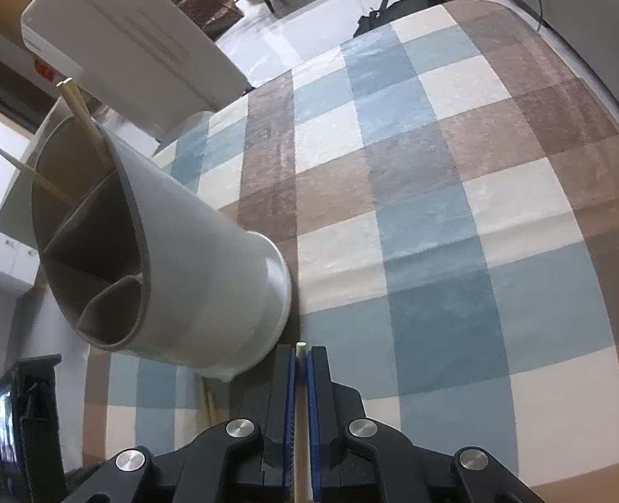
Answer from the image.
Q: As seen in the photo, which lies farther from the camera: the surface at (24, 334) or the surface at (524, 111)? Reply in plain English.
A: I think the surface at (24, 334).
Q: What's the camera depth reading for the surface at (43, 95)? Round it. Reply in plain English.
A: 265 cm, roughly.
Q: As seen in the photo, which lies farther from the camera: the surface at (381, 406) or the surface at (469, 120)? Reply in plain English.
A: The surface at (469, 120) is the more distant one.
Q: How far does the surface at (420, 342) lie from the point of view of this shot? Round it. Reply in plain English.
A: Approximately 19 cm.
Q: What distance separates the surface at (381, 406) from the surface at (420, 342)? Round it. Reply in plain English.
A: I'd say 4 cm.
